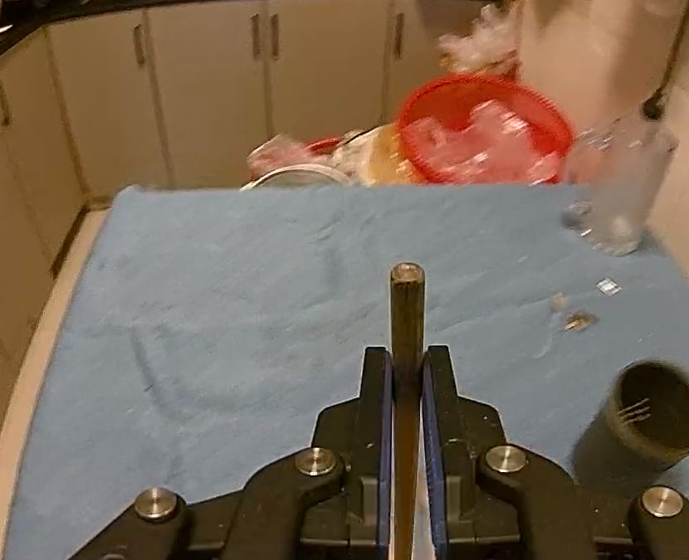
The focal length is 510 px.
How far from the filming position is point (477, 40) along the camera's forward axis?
1174 mm

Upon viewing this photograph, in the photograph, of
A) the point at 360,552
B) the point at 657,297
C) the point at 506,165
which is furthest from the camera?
the point at 506,165

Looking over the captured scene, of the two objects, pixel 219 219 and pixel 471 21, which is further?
pixel 471 21

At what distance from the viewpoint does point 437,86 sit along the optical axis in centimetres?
95.4

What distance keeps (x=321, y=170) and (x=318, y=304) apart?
1.714 ft

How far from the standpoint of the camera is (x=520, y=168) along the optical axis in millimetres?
805

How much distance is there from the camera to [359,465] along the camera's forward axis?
8.1 centimetres

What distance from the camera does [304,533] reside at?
71 mm

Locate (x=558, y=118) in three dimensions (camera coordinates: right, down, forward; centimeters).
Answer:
(41.1, -31.0, 88.6)

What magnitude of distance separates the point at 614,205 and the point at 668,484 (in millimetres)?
325

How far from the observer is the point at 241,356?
45.4cm

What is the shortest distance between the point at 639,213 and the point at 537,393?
0.270 m

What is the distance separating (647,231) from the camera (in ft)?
1.940

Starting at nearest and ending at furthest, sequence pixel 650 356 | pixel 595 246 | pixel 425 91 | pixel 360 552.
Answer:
pixel 360 552 → pixel 650 356 → pixel 595 246 → pixel 425 91

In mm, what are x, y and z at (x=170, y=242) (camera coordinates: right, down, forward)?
(-201, -40, 563)

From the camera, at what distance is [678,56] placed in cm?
60.6

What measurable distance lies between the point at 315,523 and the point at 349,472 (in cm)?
1.1

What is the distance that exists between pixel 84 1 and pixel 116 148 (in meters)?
0.526

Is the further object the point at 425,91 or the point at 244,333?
the point at 425,91

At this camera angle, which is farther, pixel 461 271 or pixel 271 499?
pixel 461 271

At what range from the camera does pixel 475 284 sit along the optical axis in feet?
1.714

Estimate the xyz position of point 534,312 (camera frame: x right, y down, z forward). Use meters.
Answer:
(0.193, 0.036, 0.496)

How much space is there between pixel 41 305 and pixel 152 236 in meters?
1.123
